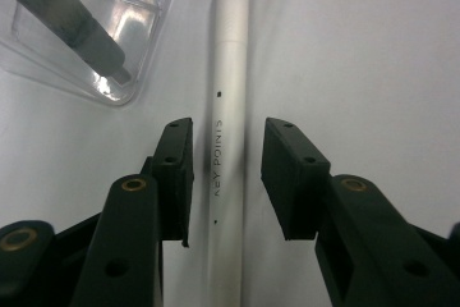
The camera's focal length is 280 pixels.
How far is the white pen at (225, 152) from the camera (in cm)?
11.0
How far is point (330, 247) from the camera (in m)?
0.074
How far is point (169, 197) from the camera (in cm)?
7.5
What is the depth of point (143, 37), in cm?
11.3
